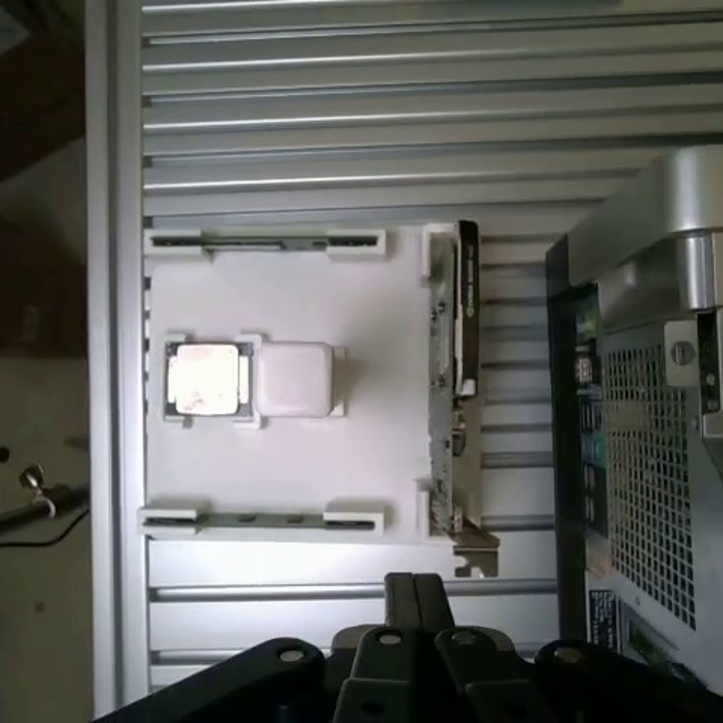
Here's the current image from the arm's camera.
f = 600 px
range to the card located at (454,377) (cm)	29.3
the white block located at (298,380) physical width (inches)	1.1
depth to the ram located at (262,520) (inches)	13.9
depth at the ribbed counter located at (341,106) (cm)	38.5
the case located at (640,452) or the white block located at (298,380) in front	white block
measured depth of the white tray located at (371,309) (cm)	36.8
